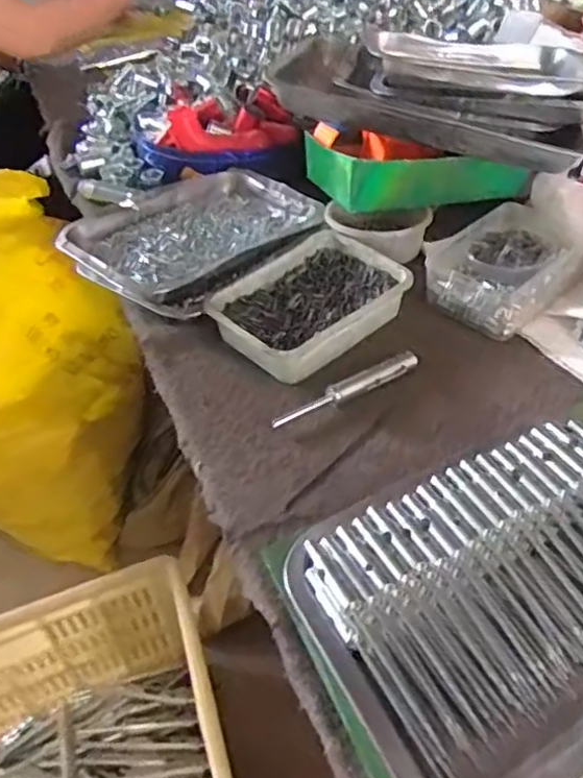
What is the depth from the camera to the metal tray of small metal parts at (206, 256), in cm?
72.6
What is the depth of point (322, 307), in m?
0.626
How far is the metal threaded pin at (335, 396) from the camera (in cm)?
56.9
